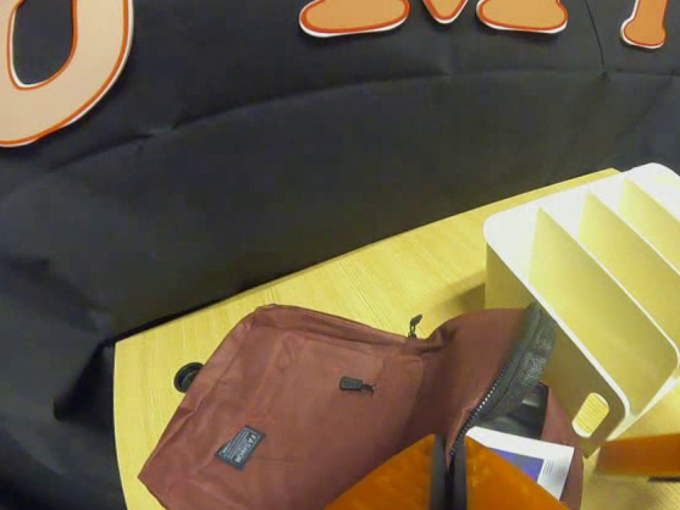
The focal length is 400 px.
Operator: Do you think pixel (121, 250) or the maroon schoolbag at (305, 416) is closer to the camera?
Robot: The maroon schoolbag at (305, 416)
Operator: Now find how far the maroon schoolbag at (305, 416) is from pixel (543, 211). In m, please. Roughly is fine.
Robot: About 0.36 m
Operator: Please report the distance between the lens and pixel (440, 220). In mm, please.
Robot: About 679 mm
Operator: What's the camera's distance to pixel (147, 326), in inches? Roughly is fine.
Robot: About 23 in
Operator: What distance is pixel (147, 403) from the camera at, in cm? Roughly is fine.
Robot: About 48 cm
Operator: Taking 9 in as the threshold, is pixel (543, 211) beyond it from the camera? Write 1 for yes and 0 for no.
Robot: 1
